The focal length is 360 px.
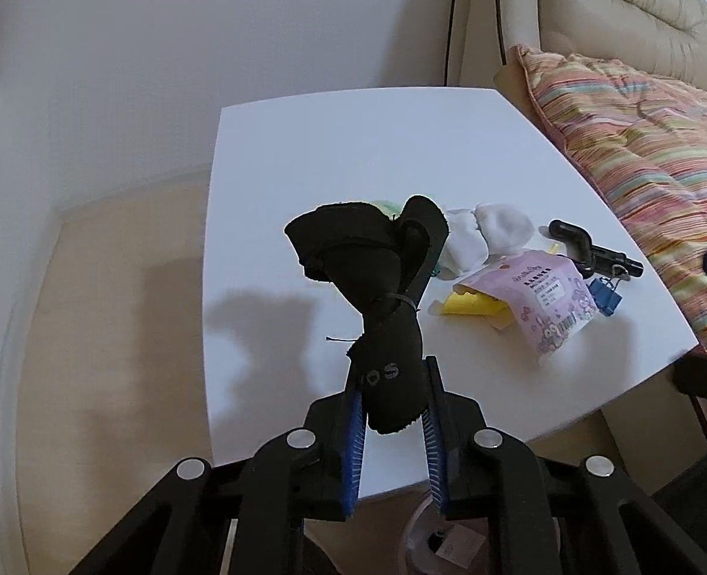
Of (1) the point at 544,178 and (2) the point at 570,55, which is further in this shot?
(2) the point at 570,55

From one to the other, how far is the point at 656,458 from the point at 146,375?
3.254ft

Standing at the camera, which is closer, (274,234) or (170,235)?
(274,234)

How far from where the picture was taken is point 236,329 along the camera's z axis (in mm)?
203

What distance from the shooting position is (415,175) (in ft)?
0.933

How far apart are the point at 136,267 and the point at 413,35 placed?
3.117ft

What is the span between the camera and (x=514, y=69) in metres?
0.569

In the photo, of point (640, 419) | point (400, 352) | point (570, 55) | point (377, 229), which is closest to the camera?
point (400, 352)

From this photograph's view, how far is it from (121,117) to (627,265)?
111.1 centimetres

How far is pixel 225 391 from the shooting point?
181 millimetres

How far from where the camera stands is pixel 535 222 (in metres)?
0.257

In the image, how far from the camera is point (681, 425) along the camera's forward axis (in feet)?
1.098

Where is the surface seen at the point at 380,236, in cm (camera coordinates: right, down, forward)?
(0.9, -1.8, 12.4)

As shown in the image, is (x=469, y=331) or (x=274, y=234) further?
(x=274, y=234)

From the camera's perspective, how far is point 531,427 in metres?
0.169

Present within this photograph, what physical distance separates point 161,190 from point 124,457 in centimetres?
78.0

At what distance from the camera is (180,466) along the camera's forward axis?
0.227 ft

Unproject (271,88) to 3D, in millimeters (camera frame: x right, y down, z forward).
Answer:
(-229, -521, 841)

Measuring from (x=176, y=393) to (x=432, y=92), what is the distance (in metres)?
0.703

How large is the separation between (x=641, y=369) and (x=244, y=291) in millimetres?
267

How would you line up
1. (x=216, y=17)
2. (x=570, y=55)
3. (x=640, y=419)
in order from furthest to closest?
(x=216, y=17), (x=570, y=55), (x=640, y=419)

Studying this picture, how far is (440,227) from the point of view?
13.7 centimetres

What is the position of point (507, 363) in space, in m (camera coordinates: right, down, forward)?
(0.087, 0.044, 0.191)
